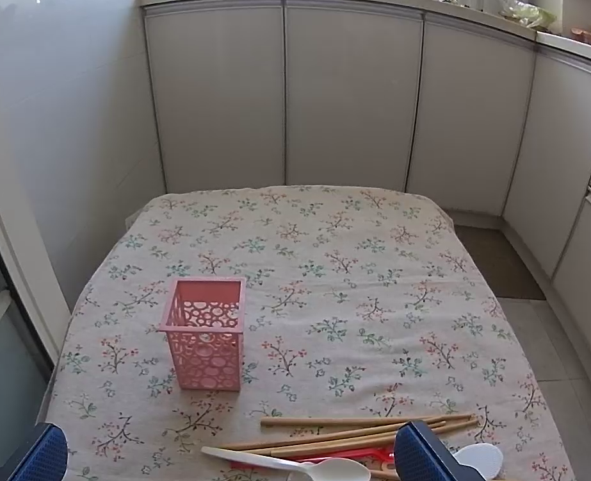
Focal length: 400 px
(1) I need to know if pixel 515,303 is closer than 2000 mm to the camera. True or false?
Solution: True.
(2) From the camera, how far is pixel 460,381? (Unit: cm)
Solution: About 42.8 cm.
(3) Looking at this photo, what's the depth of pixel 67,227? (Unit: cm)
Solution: About 65.7 cm.
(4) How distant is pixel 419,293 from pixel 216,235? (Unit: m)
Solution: About 0.341 m.
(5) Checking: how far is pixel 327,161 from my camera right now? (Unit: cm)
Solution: About 124.4 cm.
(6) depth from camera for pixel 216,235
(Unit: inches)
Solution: About 26.0 in.
